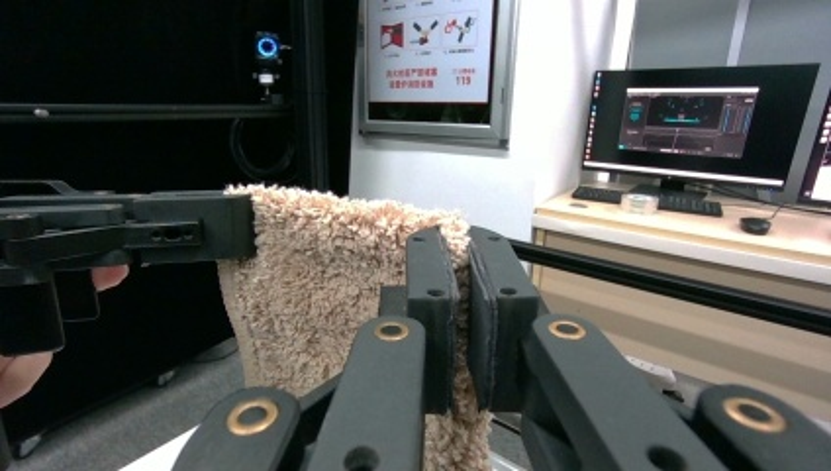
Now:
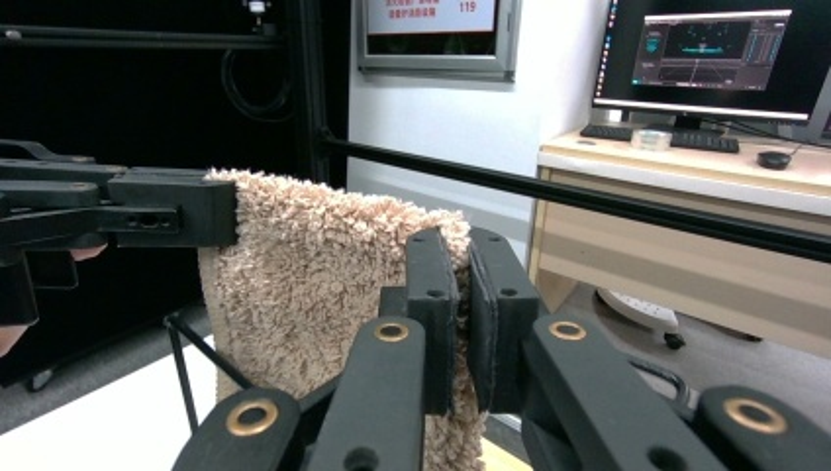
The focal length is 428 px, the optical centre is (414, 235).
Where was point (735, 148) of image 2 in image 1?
[719, 211]
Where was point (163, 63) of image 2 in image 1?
[176, 132]
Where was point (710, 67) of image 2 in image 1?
[689, 136]
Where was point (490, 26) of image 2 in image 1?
[485, 98]
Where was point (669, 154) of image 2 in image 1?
[657, 217]
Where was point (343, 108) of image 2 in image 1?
[345, 170]
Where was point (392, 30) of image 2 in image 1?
[392, 99]
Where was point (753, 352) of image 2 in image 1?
hidden
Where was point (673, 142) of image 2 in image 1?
[660, 205]
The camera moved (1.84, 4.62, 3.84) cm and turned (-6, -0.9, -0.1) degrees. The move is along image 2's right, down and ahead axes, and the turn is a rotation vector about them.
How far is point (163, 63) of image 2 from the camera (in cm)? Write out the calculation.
Match in image 1: (176, 132)
Lens distortion: small
Corrected for the turn = (176, 132) rotated by (6, 0.9, 0.1) degrees = (178, 84)
Disparity in y = 84 − 63 = 21 px
Pixels from centre = 84 − 235 = -151 px
Depth = (focal length × move down − pixels from centre × move ahead) / disparity = (428 × 4.62 − (-151) × 3.84) / 21 = (1977.36 − (-579.84)) / 21 = 2557.2 / 21 = 121.8 cm
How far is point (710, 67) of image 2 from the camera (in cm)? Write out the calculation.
Match in image 1: (689, 136)
Lens distortion: small
Corrected for the turn = (689, 136) rotated by (6, 0.9, 0.1) degrees = (707, 87)
Disparity in y = 87 − 67 = 20 px
Pixels from centre = 87 − 235 = -148 px
Depth = (focal length × move down − pixels from centre × move ahead) / disparity = (428 × 4.62 − (-148) × 3.84) / 20 = (1977.36 − (-568.32)) / 20 = 2545.68 / 20 = 127.3 cm
